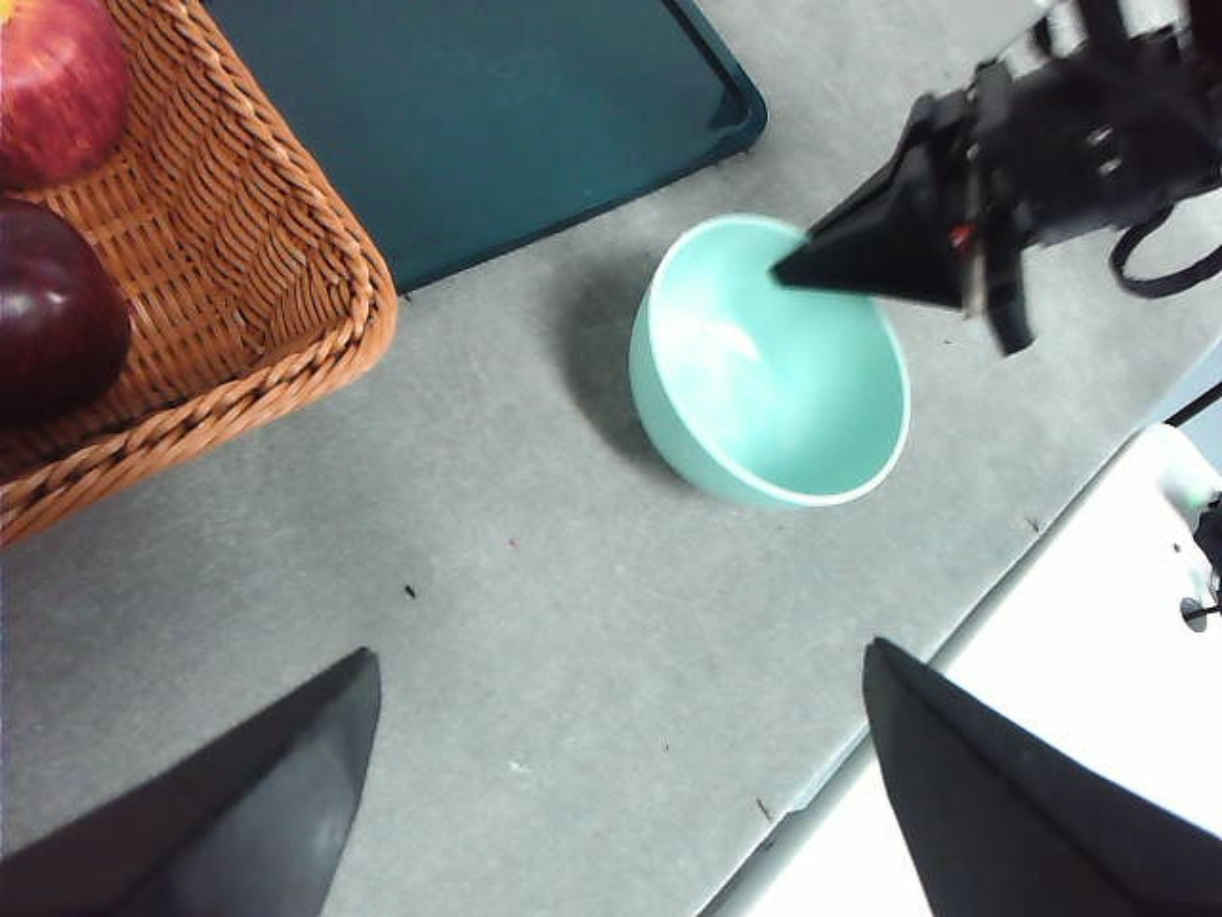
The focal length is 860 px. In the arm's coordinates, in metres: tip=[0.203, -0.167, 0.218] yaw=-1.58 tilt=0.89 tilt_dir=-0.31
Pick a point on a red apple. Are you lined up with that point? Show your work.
Red apple: at (65, 325)
Where the gripper would land if lowered straight down: (426, 809)
Error right in the image ≈ -0.122 m
Error up in the image ≈ 0.116 m
Image right, in the arm's axes = (cos(yaw), sin(yaw)) = (cos(-1.58), sin(-1.58)) = (-0.009, -1.000)
Image up, in the arm's axes = (-sin(yaw), cos(yaw)) = (1.000, -0.009)
Move = error right × image right + error up × image up = -0.122 × (-0.009, -1.000) + 0.116 × (1.000, -0.009) = (0.117, 0.121) m
Target = tip + move = (0.203, -0.167) + (0.117, 0.121) = (0.320, -0.046) m
Length of the move = √(0.117² + 0.121²) = 0.168 m
Lined up (within 0.02 m)? 0.168 ≥ 0.02, so no
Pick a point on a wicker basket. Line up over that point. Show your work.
Wicker basket: at (256, 287)
Where the gripper would land if lowered straight down: (426, 809)
Error right in the image ≈ -0.083 m
Error up in the image ≈ 0.167 m
Image right, in the arm's axes = (cos(yaw), sin(yaw)) = (cos(-1.58), sin(-1.58)) = (-0.009, -1.000)
Image up, in the arm's axes = (-sin(yaw), cos(yaw)) = (1.000, -0.009)
Move = error right × image right + error up × image up = -0.083 × (-0.009, -1.000) + 0.167 × (1.000, -0.009) = (0.168, 0.081) m
Target = tip + move = (0.203, -0.167) + (0.168, 0.081) = (0.371, -0.086) m
Length of the move = √(0.168² + 0.081²) = 0.187 m
Lined up before the move (within 0.02 m)? 0.187 ≥ 0.02, so no
